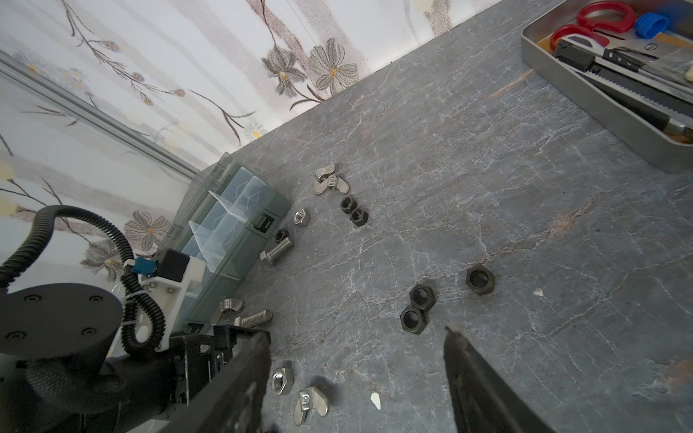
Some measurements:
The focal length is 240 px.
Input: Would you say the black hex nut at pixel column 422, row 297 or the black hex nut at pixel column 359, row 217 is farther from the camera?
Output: black hex nut at pixel column 359, row 217
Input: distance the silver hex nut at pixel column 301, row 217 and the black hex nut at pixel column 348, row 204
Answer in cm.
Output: 9
